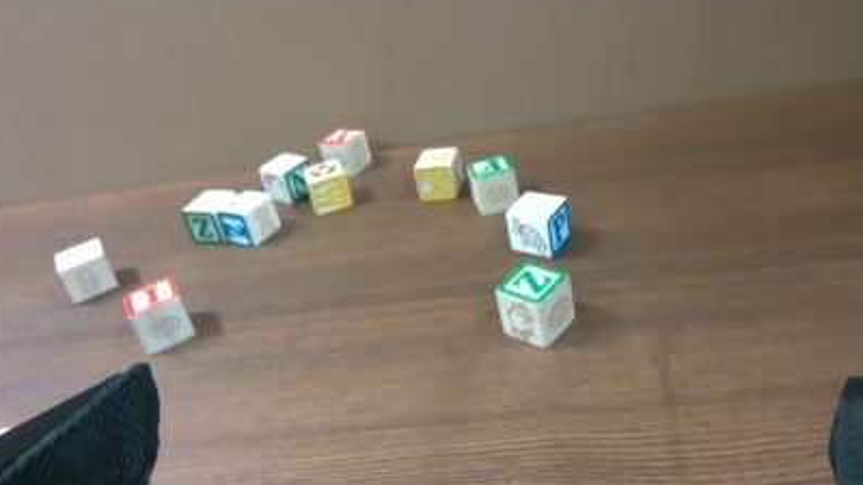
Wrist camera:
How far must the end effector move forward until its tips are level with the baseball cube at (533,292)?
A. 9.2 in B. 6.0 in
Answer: A
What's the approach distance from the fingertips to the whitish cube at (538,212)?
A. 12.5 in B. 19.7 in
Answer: A
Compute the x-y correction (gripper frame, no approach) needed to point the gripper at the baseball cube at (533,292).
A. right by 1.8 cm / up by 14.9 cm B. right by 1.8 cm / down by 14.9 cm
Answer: B
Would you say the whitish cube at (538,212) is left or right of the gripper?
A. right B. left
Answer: A
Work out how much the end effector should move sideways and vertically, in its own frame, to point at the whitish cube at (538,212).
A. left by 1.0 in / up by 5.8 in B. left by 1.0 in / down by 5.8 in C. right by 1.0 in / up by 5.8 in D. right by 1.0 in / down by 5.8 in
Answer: D
